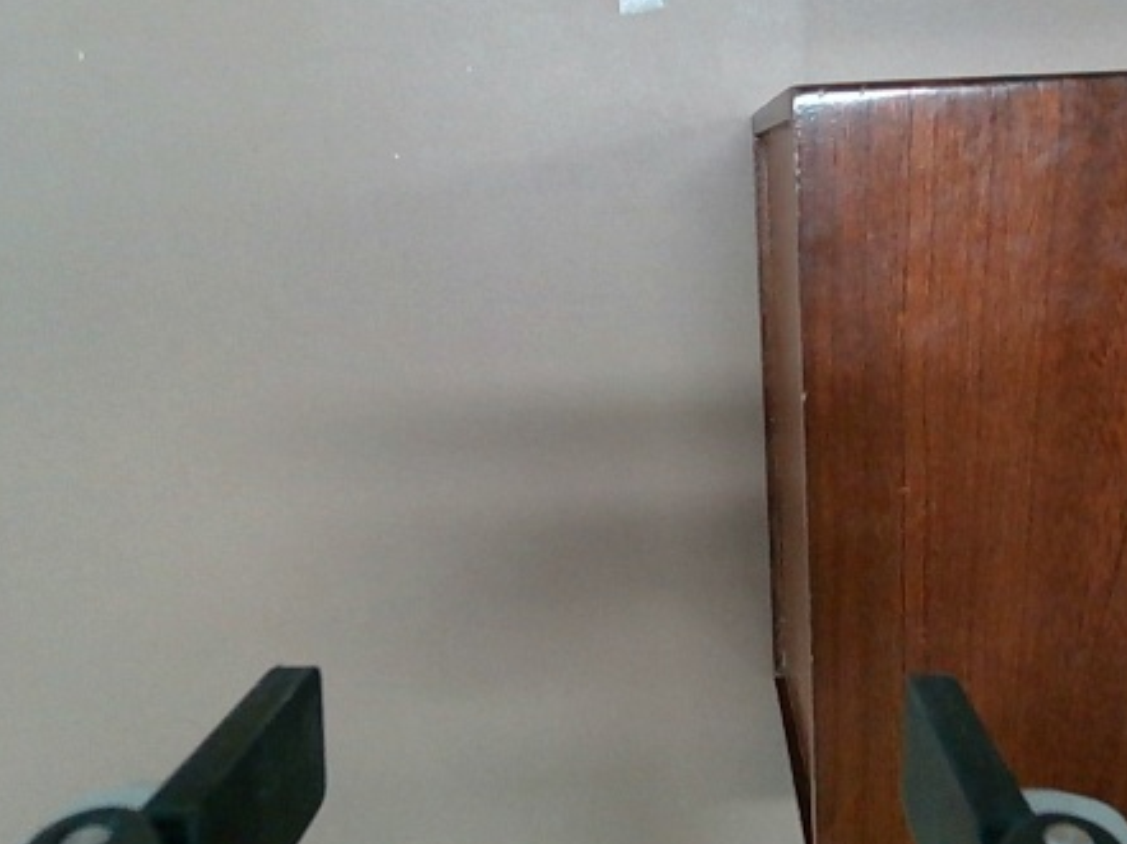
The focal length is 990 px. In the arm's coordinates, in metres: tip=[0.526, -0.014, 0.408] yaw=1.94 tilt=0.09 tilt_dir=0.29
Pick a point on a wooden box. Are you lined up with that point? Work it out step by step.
Wooden box: at (1120, 337)
Spot straight below the gripper: (665, 305)
Offset right in the picture ≈ 0.171 m
Offset up in the picture ≈ 0.018 m (measured parallel to the ground, though from here the point appears below the landing spot)
Picture right, in the arm's axes = (cos(yaw), sin(yaw)) = (cos(1.94), sin(1.94)) = (-0.361, 0.933)
Picture up, in the arm's axes = (-sin(yaw), cos(yaw)) = (-0.933, -0.361)
Move = offset right · picture right + offset up · picture up = 0.171 · (-0.361, 0.933) + 0.018 · (-0.933, -0.361) = (-0.079, 0.153) m
Target = tip + move = (0.526, -0.014) + (-0.079, 0.153) = (0.447, 0.139) m
Length of the move = √((-0.079)² + 0.153²) = 0.172 m
Lined up (within 0.02 m)? 0.172 ≥ 0.02, so no
